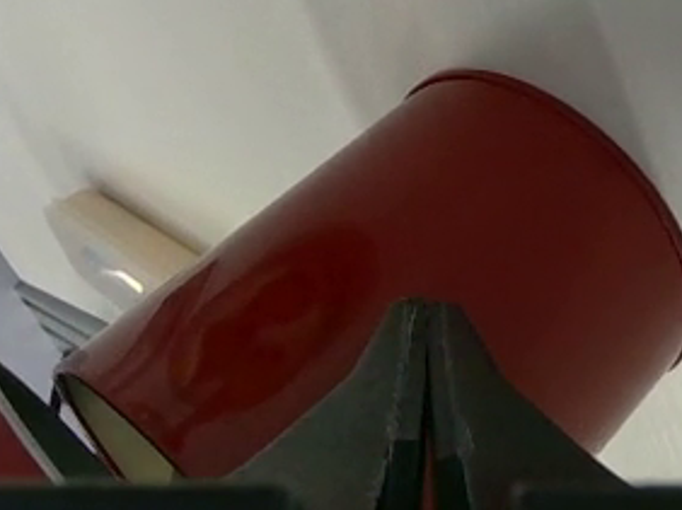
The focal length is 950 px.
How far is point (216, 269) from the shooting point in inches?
6.71

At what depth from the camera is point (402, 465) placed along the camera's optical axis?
8.5cm

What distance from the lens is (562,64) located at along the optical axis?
6.88 inches

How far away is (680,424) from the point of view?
8.69 inches

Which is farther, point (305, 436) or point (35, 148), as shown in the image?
point (35, 148)

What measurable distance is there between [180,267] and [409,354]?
0.30m

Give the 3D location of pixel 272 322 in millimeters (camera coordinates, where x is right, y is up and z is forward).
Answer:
(-11, -11, 155)

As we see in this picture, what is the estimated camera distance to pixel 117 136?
39.6 centimetres

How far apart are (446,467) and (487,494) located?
0.035 feet

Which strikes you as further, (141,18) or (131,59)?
(131,59)

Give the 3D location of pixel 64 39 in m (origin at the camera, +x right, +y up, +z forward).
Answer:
(-0.106, 0.083, 0.372)

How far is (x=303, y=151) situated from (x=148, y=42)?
2.91 inches

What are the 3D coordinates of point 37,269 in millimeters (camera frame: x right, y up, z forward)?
(-224, -10, 731)

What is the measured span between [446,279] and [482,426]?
68mm

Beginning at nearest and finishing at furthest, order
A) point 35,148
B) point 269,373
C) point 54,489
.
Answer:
point 54,489 < point 269,373 < point 35,148

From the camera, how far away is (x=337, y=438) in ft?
0.30

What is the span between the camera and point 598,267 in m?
0.17

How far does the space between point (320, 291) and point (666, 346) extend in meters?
0.07

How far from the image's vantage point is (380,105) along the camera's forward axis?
231 millimetres

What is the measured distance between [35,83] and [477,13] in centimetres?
30.3

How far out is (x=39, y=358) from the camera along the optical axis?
86.8 cm

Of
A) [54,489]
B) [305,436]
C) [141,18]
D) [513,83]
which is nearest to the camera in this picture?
[54,489]
